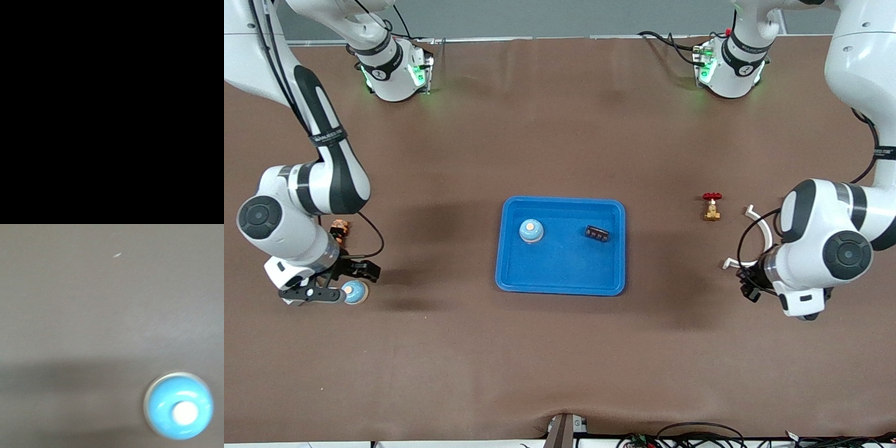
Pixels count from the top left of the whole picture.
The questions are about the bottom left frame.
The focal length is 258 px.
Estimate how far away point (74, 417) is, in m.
0.250
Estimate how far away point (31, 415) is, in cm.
24.8
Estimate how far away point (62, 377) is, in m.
0.247
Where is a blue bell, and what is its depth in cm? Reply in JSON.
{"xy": [179, 405], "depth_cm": 21.3}
